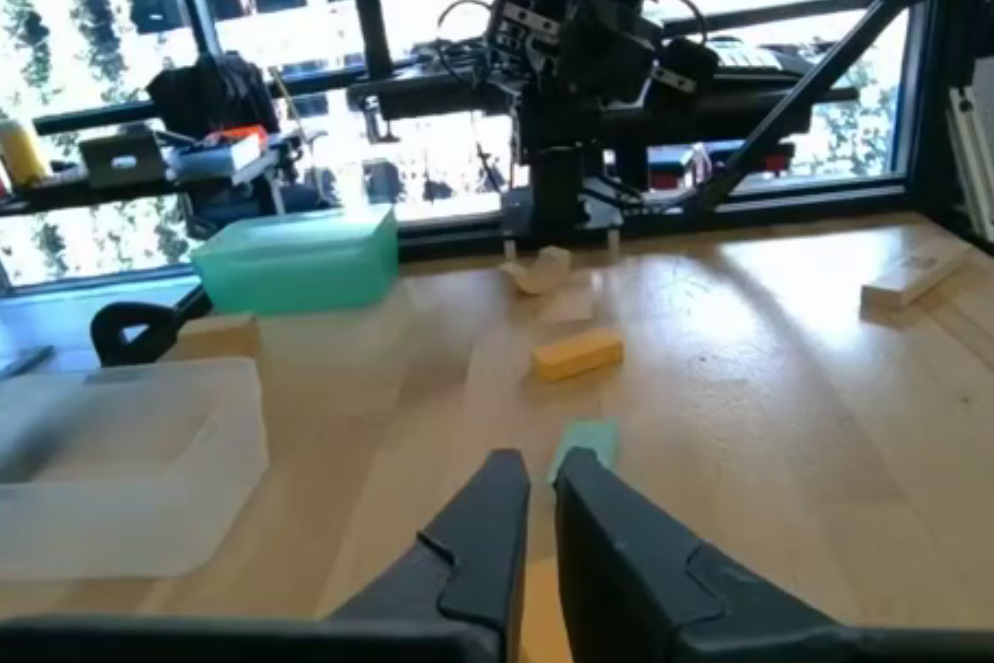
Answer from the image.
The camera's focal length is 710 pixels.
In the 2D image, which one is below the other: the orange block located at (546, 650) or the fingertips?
The orange block located at (546, 650).
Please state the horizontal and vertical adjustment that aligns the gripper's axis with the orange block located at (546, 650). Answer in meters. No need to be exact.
0.02 meters to the right / 0.15 meters down.
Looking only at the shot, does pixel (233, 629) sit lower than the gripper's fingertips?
Yes.
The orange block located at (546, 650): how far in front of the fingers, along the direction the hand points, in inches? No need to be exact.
5 inches.
